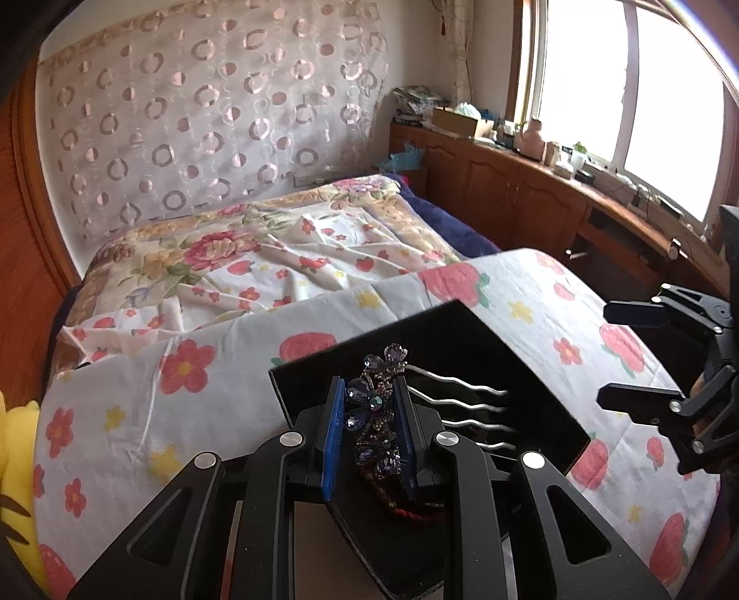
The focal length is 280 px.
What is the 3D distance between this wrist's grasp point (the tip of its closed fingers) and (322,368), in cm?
3.1

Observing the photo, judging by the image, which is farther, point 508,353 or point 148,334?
point 148,334

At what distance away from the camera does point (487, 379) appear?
16.9 centimetres

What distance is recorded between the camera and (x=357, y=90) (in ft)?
4.780

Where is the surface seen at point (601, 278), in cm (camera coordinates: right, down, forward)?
(119.7, -18.2, 109.2)

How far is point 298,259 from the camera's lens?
2.405 ft

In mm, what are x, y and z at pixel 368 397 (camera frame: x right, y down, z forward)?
(0, 37, 122)

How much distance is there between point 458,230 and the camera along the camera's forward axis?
0.947 metres

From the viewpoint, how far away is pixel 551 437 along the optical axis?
128 millimetres

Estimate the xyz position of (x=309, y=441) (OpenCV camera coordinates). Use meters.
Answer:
(-0.019, 0.040, 0.080)

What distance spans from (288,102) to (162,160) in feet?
2.800

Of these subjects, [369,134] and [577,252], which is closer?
[577,252]

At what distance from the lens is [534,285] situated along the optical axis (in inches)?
11.63

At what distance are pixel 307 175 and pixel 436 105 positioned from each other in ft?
3.428

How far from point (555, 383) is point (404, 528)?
168 mm

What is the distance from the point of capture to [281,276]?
70.4 centimetres

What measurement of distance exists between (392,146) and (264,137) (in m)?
0.923

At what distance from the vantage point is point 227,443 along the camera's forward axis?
0.155m

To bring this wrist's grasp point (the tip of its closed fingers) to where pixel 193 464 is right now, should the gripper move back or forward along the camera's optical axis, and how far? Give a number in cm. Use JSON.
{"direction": "back", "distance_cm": 6.9}

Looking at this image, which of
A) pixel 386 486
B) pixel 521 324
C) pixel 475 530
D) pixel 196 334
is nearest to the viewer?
pixel 475 530

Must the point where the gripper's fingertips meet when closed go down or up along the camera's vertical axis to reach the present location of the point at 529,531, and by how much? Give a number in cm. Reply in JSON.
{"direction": "down", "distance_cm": 1.7}

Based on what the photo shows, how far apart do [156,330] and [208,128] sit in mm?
1445

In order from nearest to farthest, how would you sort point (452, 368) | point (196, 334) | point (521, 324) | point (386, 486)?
point (386, 486) < point (452, 368) < point (196, 334) < point (521, 324)

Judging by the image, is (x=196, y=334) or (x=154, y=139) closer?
(x=196, y=334)

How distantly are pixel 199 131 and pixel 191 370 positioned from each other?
173.8 centimetres

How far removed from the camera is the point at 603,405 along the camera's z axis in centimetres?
10.9

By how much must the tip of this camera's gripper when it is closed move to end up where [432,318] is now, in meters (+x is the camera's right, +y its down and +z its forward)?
(0.040, -0.032, 0.043)
